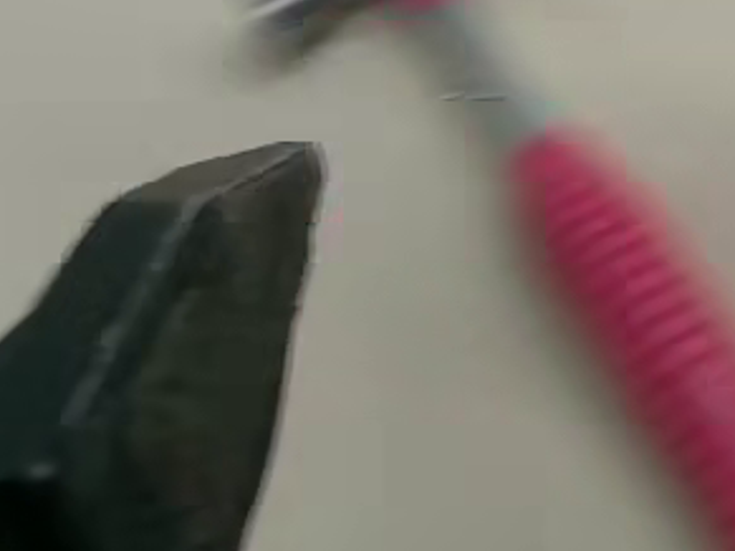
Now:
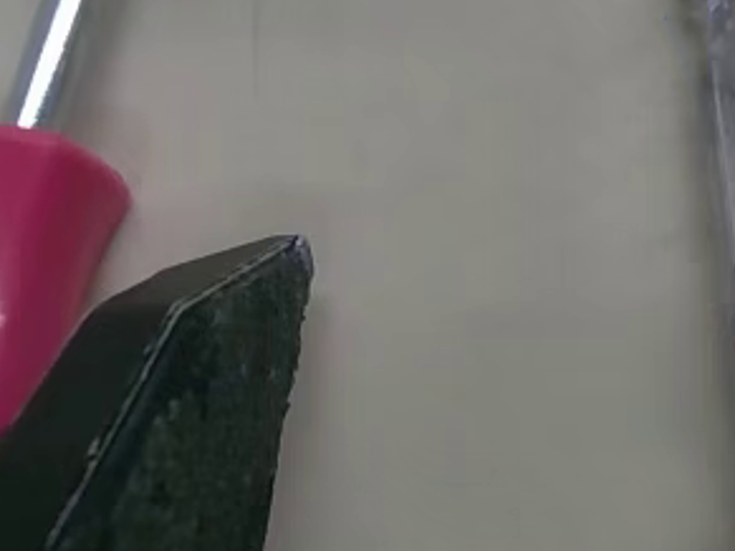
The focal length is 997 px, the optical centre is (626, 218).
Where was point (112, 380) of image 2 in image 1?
on the gripper
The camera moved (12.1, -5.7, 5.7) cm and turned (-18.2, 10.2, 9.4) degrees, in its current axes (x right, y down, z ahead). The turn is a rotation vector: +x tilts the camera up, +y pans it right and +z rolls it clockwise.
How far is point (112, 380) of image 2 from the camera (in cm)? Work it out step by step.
In image 1: it moves with the camera, so can't triangulate
Depth by eye: about 6.3 cm
